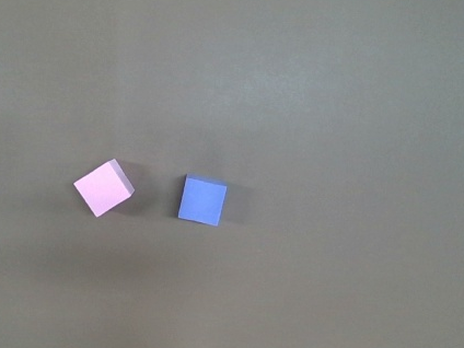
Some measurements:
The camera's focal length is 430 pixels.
Determine the physical width of the pink block @ (105, 188). In inches, please. Just the number. -> 2.7
How far back from the lens is the pink block @ (105, 188)? In inches, please. Just the number. -> 23.9
